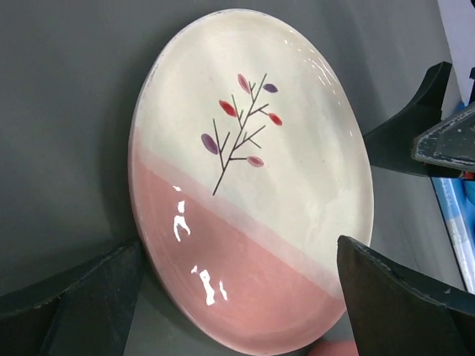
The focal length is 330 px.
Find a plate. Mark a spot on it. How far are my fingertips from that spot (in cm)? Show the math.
Where the fingertips would meet: at (239, 245), depth ≈ 14.9 cm
Plate: at (251, 177), depth ≈ 19.4 cm
Ahead = object depth - fingertip depth = 19.4 - 14.9 = 4.5 cm
Right of the fingertips ≈ 0.7 cm
Down from the fingertips ≈ -3.4 cm
Distance = √(ahead² + right² + down²) = √(4.5² + 0.7² + (-3.4)²) = 5.7 cm
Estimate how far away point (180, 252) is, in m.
0.156
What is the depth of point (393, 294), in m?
0.092
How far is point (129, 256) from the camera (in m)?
0.130
